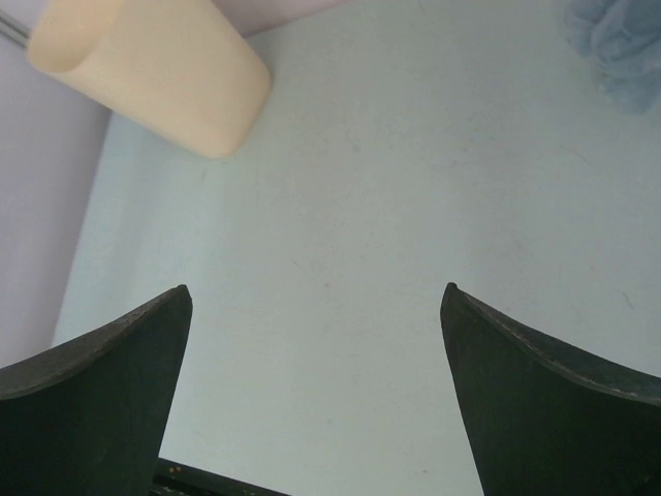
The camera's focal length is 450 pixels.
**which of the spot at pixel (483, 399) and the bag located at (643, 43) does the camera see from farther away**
bag located at (643, 43)

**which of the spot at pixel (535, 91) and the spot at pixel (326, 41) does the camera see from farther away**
spot at pixel (326, 41)

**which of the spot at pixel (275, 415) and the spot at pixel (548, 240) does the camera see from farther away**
spot at pixel (275, 415)

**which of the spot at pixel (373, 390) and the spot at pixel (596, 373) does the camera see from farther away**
spot at pixel (373, 390)

